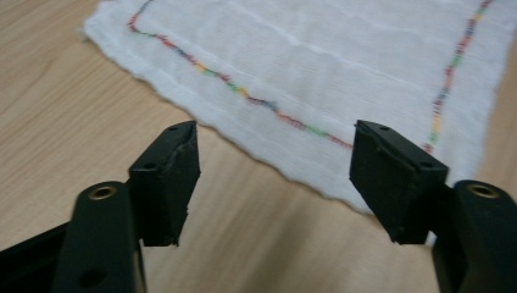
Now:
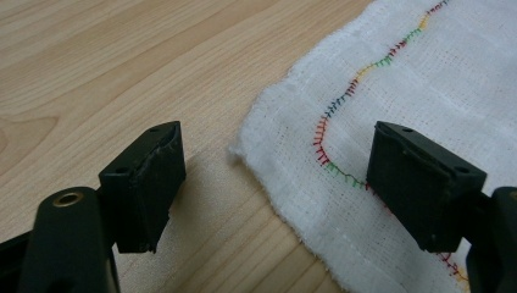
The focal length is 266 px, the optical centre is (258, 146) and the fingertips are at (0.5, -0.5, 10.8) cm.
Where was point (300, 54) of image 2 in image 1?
out of view
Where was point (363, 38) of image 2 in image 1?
out of view
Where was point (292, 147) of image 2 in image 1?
[115, 27]
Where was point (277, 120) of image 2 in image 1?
[107, 16]
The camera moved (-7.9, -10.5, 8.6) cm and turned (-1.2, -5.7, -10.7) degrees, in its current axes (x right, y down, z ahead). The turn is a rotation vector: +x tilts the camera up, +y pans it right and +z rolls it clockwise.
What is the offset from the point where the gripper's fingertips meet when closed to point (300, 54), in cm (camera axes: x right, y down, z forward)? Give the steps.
Same point in image 1: out of view, so can't triangulate
Depth ~ 13.0 cm
Right of the camera = (x - centre x) * depth / focal length = (300 - 258) * 13.0 / 266 = 2.1 cm
Down from the camera = (y - centre y) * depth / focal length = (54 - 146) * 13.0 / 266 = -4.5 cm
Offset = (right, down, depth) - fingertips = (2.1, -4.5, 13.0) - (0.5, -0.5, 10.8) = (1.6, -4.0, 2.2) cm
Between the fingers? no
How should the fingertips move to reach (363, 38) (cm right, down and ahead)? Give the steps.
Same point in image 1: out of view, so can't triangulate
Depth ~ 13.6 cm
Right of the camera = (x - centre x) * depth / focal length = (363 - 258) * 13.6 / 266 = 5.4 cm
Down from the camera = (y - centre y) * depth / focal length = (38 - 146) * 13.6 / 266 = -5.5 cm
Offset = (right, down, depth) - fingertips = (5.4, -5.5, 13.6) - (0.5, -0.5, 10.8) = (4.9, -5.0, 2.8) cm
Between the fingers? no
